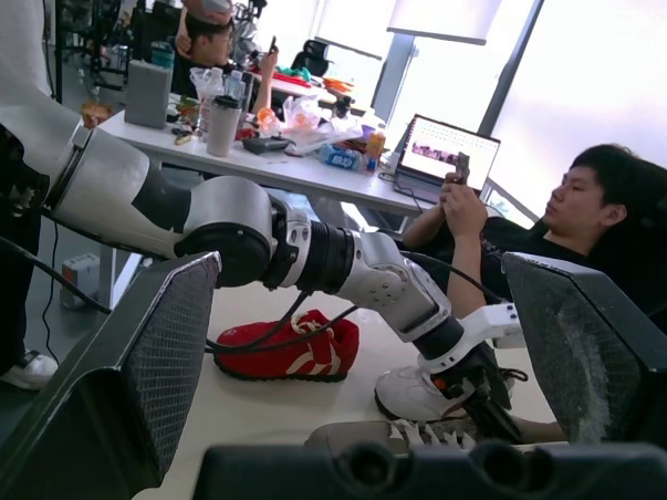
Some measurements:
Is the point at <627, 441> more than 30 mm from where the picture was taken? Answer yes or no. yes
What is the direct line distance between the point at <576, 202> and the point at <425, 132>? about 662 mm
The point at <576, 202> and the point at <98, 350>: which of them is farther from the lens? the point at <576, 202>
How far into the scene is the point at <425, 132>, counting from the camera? about 1527 mm
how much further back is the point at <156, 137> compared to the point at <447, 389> about 739 mm
